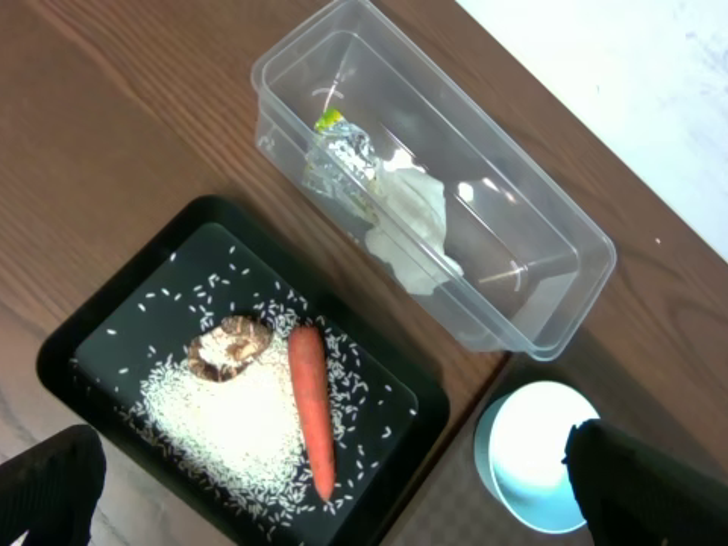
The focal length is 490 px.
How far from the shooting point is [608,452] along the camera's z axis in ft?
0.277

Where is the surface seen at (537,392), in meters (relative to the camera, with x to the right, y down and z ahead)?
(0.152, 0.105, 0.442)

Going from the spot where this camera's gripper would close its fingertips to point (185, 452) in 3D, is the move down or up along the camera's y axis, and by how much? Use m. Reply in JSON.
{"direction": "down", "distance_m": 0.103}

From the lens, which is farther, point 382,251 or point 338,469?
point 382,251

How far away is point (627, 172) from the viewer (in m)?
0.592

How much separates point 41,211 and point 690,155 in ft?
2.067

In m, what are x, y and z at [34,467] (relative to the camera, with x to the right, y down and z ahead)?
(-0.049, 0.029, 0.070)

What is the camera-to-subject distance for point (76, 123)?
0.399 metres

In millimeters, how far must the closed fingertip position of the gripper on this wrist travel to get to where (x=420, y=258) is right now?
302

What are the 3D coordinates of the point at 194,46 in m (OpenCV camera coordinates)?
(-0.158, -0.212, 0.451)

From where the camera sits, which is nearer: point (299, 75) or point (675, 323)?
point (299, 75)

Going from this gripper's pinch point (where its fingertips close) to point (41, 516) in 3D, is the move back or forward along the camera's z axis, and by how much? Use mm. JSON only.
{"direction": "back", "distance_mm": 22}

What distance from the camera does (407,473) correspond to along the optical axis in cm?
41.3

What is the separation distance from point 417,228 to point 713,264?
398mm

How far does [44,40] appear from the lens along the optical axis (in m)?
0.406

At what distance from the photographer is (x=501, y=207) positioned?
471 mm

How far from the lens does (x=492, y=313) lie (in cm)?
37.4

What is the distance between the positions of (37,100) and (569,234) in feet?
1.532

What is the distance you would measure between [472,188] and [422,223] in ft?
0.223

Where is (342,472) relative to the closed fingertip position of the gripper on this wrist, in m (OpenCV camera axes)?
(-0.012, 0.129, 0.306)

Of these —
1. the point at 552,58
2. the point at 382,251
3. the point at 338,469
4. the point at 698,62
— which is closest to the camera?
the point at 338,469

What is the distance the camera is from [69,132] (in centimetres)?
39.5

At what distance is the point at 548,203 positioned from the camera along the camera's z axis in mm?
433

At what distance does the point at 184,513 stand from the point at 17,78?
376 mm

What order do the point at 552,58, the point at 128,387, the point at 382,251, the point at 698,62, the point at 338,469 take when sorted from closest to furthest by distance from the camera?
the point at 128,387 < the point at 338,469 < the point at 382,251 < the point at 698,62 < the point at 552,58

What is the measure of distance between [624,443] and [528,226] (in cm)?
40.6
